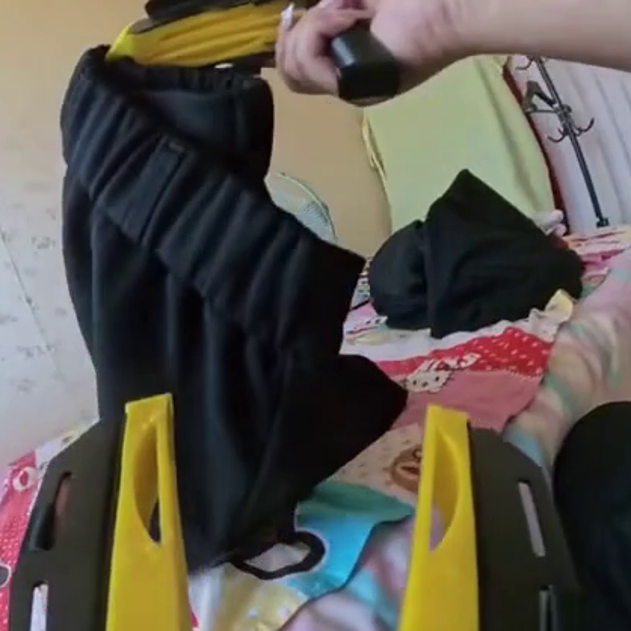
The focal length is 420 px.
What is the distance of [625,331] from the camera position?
2.256 feet

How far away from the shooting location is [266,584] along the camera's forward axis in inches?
11.99

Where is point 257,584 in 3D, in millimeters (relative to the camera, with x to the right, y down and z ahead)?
(-49, 222, 307)

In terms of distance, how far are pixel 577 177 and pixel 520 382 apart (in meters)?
2.162

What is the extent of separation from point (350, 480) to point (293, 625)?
0.539 feet

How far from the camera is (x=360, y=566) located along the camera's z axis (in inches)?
12.03

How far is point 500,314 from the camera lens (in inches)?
30.57

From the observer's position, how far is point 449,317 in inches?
34.04

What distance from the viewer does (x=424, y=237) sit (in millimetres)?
918

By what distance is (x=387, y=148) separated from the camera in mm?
2661

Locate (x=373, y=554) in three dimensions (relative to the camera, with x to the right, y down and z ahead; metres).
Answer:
(0.050, 0.195, 0.314)

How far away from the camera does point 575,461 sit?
396mm

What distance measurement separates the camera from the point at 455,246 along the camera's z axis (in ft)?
2.835

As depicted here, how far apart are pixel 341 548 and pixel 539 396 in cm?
33.2

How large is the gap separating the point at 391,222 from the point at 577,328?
2235 mm

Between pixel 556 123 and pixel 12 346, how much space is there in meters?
2.920

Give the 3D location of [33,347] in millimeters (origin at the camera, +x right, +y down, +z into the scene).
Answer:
(-1244, 90, 1657)

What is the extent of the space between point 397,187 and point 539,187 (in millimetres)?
879
